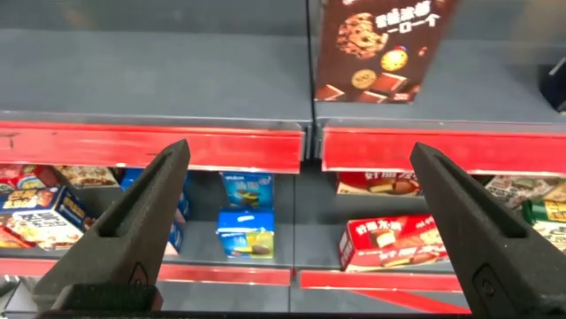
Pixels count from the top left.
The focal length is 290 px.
In camera coordinates, the red box at (389, 244) has a depth of 0.494 m.
From where the picture was taken, the brown cookie box at (380, 44) is about 0.216 m away.
The surface at (528, 81) lies at roughly 0.282 m from the camera.
In camera coordinates, the surface at (65, 238) has a depth of 0.540 m.
The depth of the surface at (82, 181) is 0.641 m.
Along the camera's viewing axis, the surface at (263, 221) is 0.497 m out.
